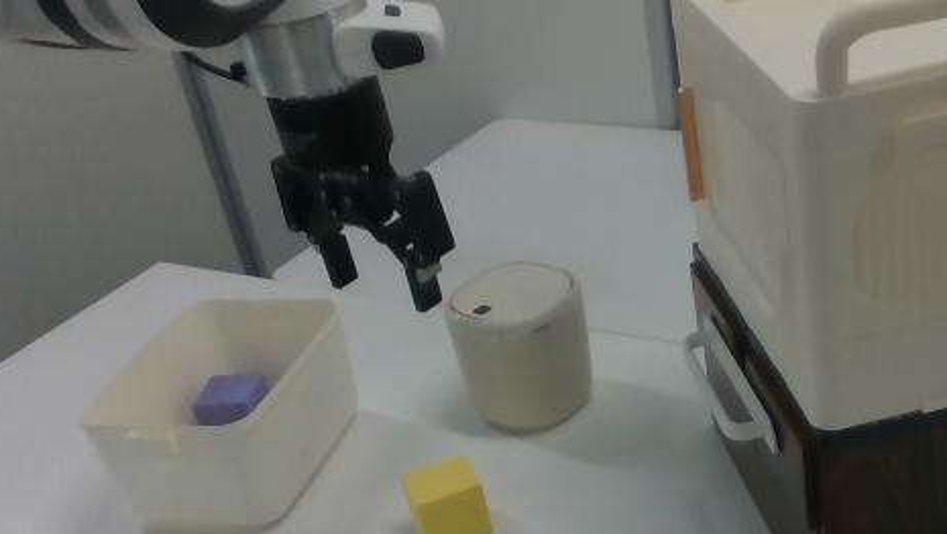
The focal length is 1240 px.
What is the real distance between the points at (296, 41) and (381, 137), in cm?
8.9
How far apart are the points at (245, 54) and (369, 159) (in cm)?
10.1
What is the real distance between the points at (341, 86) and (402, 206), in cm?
8.6
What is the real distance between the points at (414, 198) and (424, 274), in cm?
6.2
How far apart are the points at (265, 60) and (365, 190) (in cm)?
10.9
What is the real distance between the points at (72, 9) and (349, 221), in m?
0.23
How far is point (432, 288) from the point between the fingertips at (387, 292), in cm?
5.8
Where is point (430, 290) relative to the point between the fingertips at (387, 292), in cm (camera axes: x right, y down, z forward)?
3.9, 0.3, -4.3
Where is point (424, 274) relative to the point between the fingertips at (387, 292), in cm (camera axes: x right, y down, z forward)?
3.6, -0.8, -5.2
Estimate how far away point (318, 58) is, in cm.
77.9
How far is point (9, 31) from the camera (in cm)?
72.0
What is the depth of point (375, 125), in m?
0.83
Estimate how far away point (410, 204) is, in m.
0.83
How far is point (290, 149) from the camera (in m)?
0.83
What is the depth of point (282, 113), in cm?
81.0
